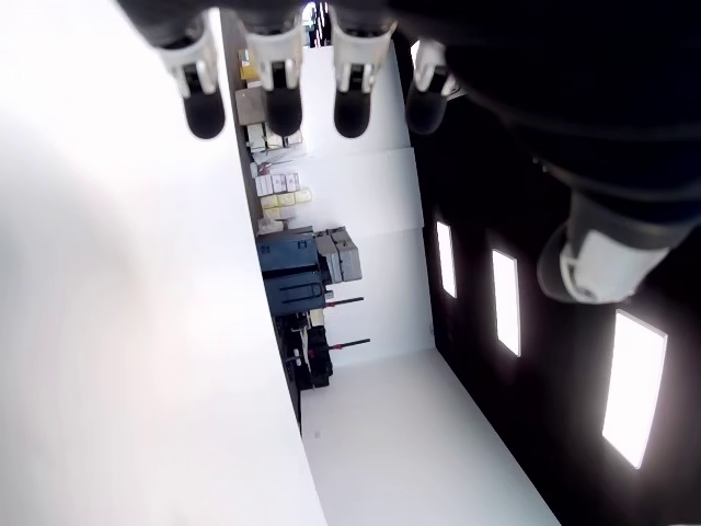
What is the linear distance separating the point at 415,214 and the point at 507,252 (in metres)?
1.358

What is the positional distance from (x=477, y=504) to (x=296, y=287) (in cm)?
239.2

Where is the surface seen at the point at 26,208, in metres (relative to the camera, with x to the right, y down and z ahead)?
(-0.092, -0.016, 0.103)

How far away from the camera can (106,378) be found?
0.136 metres

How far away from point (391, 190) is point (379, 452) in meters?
2.582

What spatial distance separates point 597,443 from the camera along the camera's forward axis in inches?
105.66

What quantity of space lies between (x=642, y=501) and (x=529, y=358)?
1.670 metres

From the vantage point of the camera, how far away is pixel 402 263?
4917mm

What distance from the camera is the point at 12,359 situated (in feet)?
0.283

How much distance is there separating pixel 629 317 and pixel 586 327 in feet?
2.496

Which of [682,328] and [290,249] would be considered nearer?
[682,328]

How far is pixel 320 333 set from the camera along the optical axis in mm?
4827

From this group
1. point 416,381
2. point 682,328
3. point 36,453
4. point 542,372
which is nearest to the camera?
point 36,453

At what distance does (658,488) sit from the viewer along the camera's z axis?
2025 mm

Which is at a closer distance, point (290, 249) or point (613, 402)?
point (613, 402)

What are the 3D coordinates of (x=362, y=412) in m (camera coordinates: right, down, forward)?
(0.143, 1.409, 4.244)

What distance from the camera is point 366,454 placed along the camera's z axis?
3742mm

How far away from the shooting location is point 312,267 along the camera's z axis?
3.975 m

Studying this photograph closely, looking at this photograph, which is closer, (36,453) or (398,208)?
(36,453)

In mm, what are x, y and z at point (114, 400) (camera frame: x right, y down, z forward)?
(-80, 47, 137)

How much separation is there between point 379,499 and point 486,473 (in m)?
0.941

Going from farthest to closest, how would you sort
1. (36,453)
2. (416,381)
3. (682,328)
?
(416,381), (682,328), (36,453)

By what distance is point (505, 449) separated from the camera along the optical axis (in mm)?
3655
